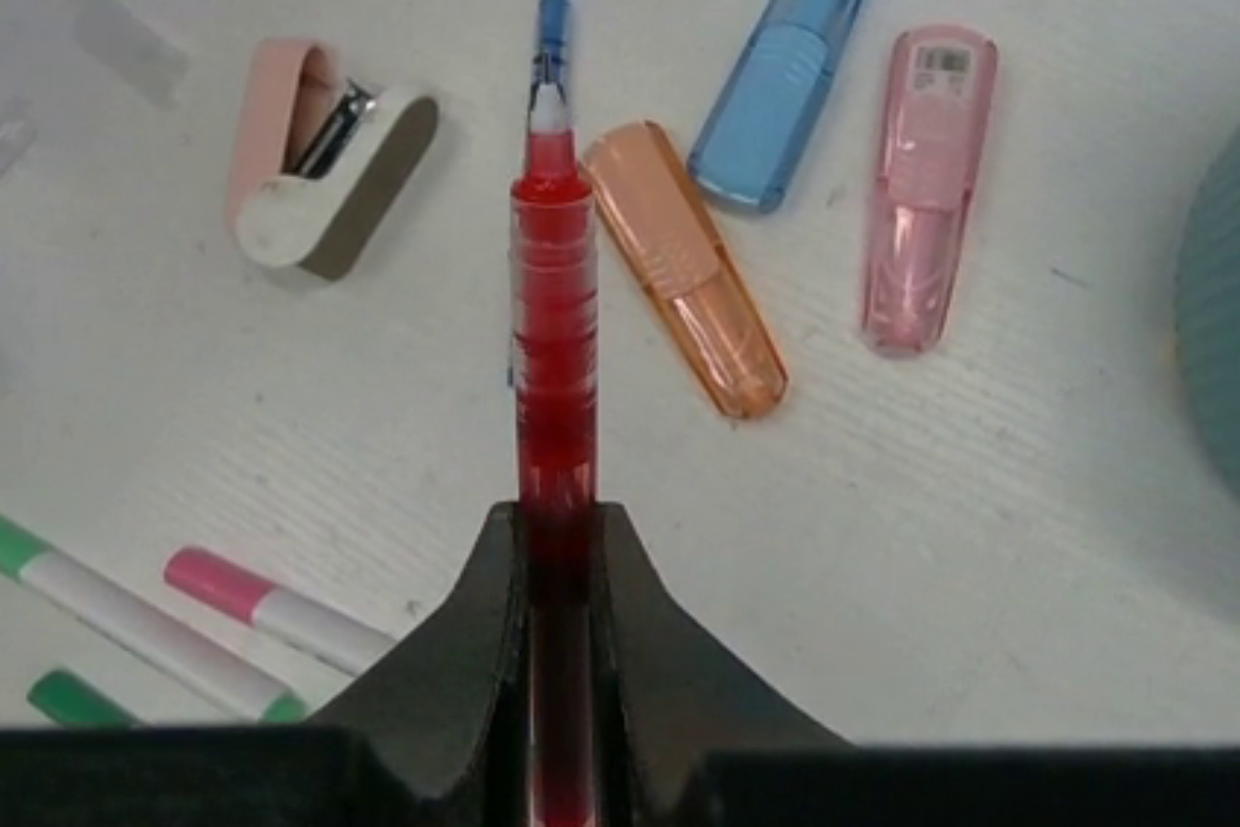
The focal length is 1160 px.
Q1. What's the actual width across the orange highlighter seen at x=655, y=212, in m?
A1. ~0.024 m

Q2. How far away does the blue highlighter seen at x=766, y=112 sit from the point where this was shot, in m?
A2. ~0.303 m

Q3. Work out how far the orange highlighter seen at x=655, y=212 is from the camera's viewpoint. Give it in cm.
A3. ~30.5 cm

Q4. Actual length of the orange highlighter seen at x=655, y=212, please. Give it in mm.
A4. ~84 mm

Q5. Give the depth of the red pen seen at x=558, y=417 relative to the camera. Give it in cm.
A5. ~13.2 cm

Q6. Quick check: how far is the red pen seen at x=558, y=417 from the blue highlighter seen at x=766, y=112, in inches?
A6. ~7.6 in

